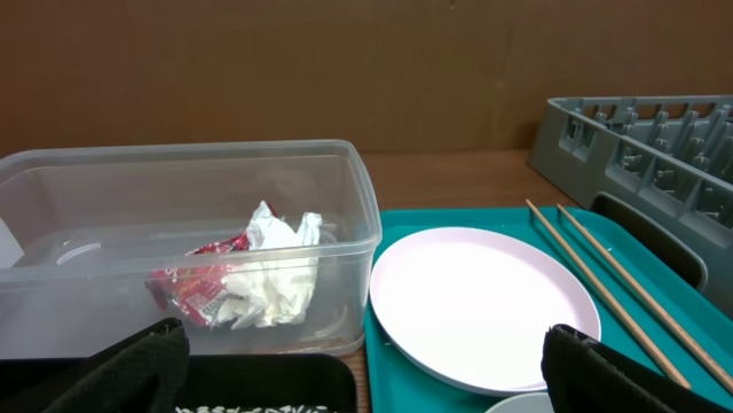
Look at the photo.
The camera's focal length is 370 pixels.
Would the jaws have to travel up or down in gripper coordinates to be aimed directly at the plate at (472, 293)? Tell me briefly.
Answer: It's down in the gripper's frame.
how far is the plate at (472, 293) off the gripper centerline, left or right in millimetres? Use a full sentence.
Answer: The left/right gap between the gripper fingers and the plate at (472, 293) measures 94 mm to the right.
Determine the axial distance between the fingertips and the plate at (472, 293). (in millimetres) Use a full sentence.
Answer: The axial distance from the jaws to the plate at (472, 293) is 196 mm.
